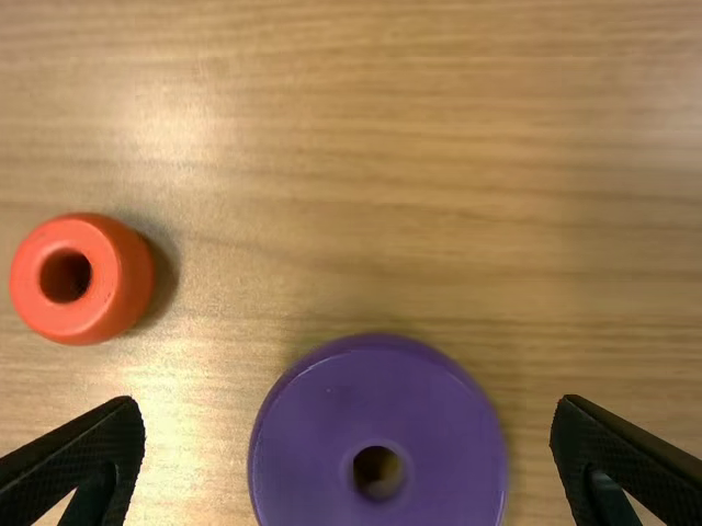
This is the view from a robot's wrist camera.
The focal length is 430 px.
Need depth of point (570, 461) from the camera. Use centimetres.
8.6 centimetres.
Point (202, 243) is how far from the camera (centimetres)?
15.1 centimetres.
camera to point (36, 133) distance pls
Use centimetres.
15.9 centimetres.
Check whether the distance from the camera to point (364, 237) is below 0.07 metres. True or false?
False.
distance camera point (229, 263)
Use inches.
5.9 inches.
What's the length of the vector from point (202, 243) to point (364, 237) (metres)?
0.057 metres.
